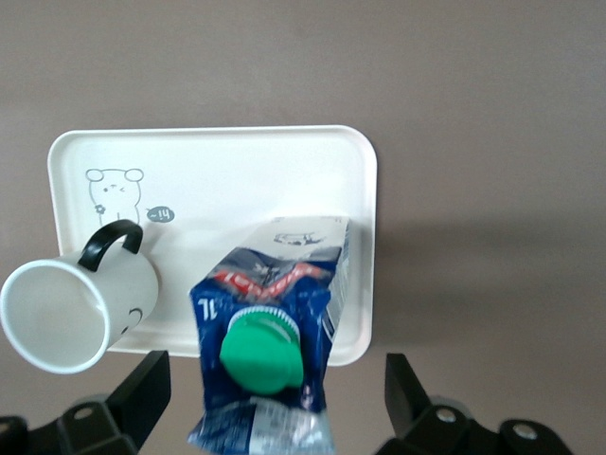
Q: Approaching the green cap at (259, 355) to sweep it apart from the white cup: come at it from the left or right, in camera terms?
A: Left.
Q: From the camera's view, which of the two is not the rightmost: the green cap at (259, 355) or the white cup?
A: The white cup.
